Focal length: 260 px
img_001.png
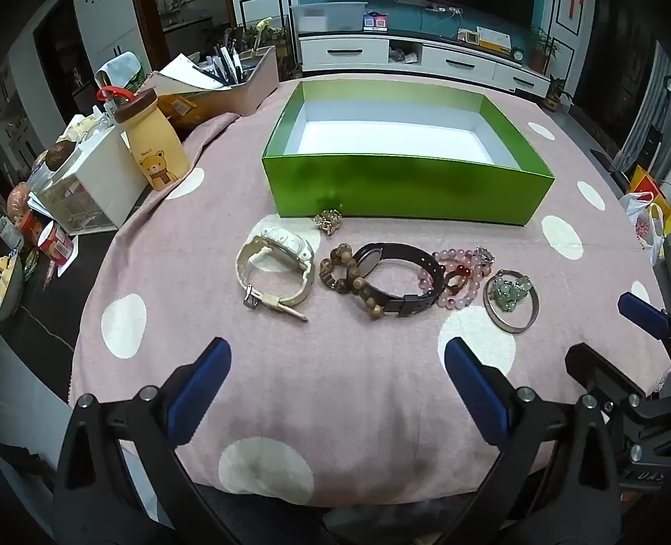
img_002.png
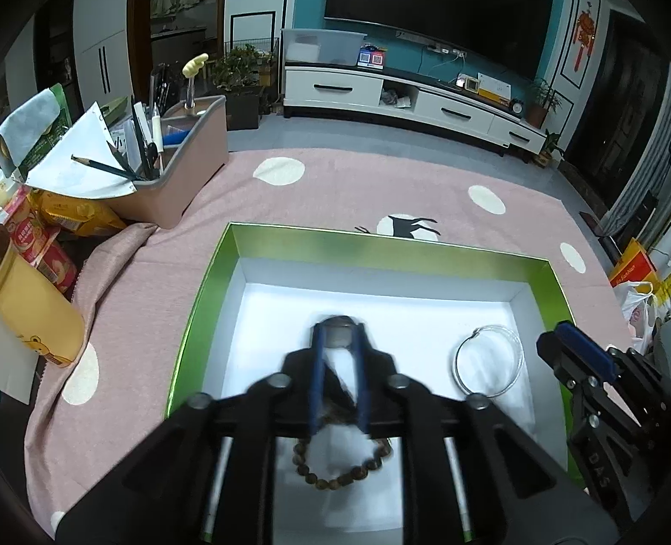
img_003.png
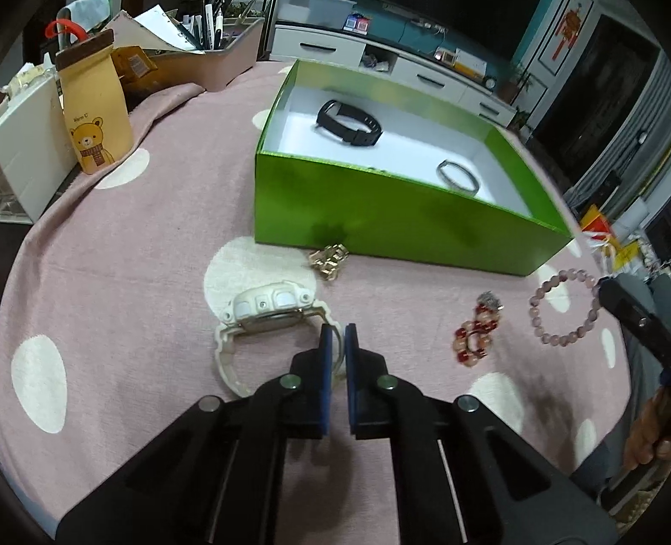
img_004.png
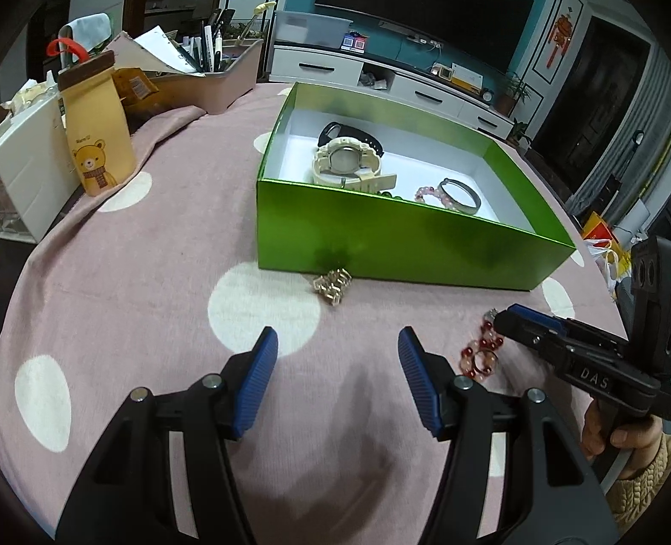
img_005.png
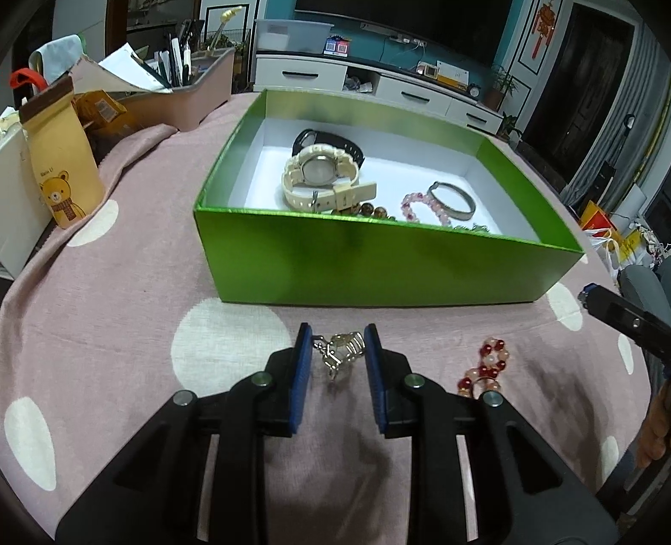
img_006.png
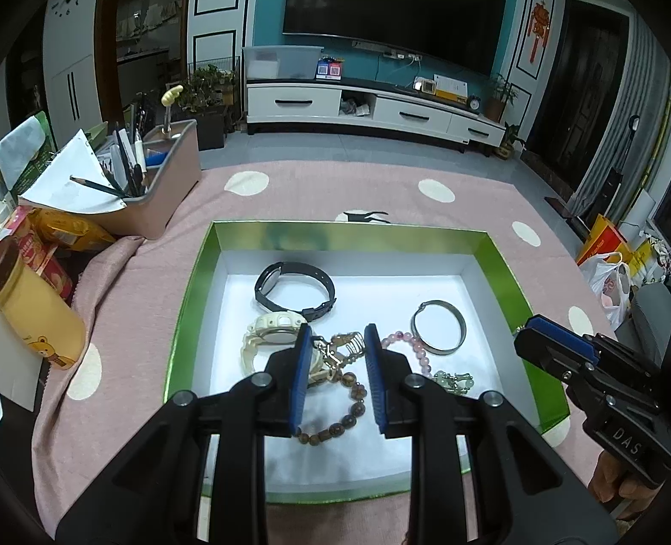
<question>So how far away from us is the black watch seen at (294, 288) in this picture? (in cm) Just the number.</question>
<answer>25.8</answer>
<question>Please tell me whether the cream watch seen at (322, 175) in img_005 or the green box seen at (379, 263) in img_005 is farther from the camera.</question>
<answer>cream watch</answer>
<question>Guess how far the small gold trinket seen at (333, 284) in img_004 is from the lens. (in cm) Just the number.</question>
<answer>16.6</answer>
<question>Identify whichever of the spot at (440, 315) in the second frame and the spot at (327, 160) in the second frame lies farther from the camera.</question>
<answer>spot at (327, 160) in the second frame</answer>
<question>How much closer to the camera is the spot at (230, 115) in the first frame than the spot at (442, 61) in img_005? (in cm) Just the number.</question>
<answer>111.2</answer>
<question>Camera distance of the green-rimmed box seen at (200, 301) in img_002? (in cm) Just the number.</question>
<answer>13.2</answer>
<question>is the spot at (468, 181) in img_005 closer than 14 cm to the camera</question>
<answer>no</answer>
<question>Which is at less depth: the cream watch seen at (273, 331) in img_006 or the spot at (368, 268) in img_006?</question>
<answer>cream watch seen at (273, 331) in img_006</answer>
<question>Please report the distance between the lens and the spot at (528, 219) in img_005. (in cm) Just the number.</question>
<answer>21.1</answer>
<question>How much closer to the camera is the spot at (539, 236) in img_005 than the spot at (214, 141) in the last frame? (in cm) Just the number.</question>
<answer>114.6</answer>
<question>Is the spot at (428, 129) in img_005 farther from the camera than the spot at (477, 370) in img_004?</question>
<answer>yes</answer>
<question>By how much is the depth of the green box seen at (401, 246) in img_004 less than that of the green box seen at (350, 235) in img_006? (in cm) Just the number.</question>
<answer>7.2</answer>
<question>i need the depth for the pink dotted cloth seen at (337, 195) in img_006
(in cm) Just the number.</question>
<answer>37.6</answer>
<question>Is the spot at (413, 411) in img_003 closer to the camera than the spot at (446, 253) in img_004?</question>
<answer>yes</answer>
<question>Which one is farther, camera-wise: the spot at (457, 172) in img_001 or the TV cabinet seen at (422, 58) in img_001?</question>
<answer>TV cabinet seen at (422, 58) in img_001</answer>
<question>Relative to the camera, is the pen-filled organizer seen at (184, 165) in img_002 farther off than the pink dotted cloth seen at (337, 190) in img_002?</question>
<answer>no</answer>
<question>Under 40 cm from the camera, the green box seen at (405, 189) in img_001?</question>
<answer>yes</answer>
